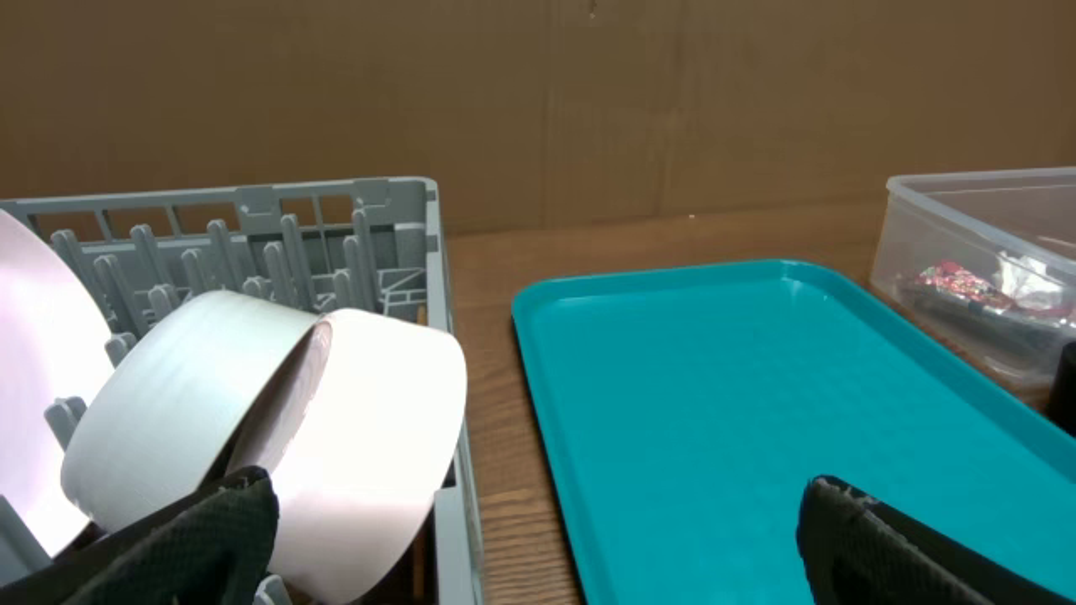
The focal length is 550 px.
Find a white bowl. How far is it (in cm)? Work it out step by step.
Pixel: (348, 434)
Edges: (275, 572), (419, 326)
Size in pixels = √((419 - 275)² + (572 - 326)²) = 285 px
True size ≈ 10.0 cm
Depth = focal length × true size / size in pixels = 550 × 10.0 / 285 = 19.3 cm
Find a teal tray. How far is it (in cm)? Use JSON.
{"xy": [733, 378], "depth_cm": 38.4}
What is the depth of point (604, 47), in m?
0.542
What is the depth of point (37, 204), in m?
0.418
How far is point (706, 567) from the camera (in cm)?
26.3
